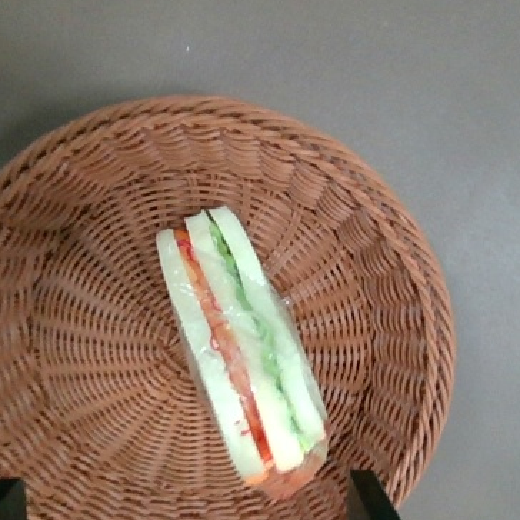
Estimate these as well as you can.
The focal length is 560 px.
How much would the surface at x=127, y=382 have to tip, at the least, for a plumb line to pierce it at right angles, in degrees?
6°
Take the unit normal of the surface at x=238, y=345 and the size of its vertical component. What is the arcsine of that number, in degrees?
44°
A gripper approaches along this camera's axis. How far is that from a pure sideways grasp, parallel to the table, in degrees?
80°
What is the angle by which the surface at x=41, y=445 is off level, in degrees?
56°
